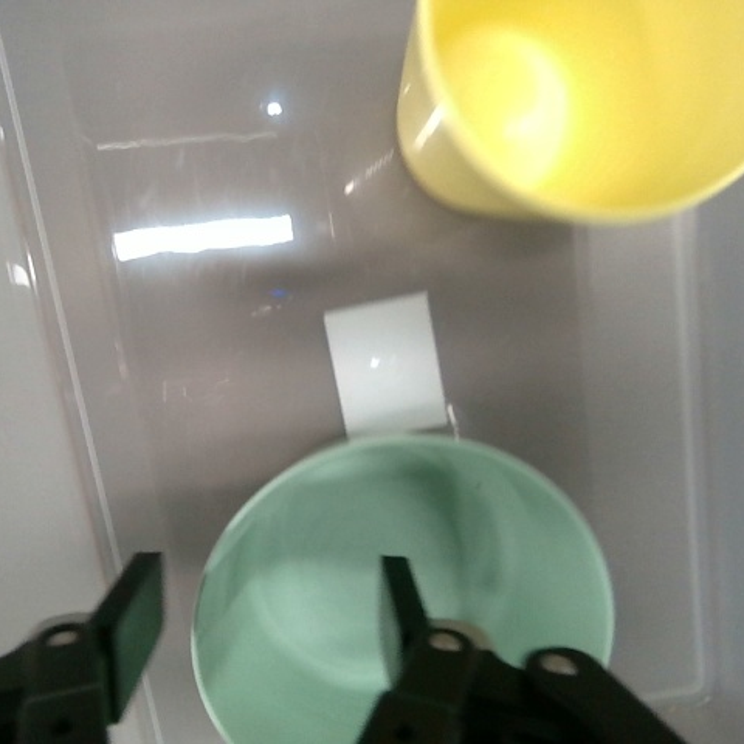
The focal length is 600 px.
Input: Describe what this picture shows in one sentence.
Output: A black gripper reaches over a round green container in a clear plastic bin, with a yellow cup-like container and a small white square nearby.
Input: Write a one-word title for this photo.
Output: Containers
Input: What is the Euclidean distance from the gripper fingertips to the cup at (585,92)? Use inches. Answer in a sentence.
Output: The gap is 6.9in.
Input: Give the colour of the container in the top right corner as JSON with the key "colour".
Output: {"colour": "yellow"}
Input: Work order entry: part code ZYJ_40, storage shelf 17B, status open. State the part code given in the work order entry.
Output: The part code is ZYJ_40.
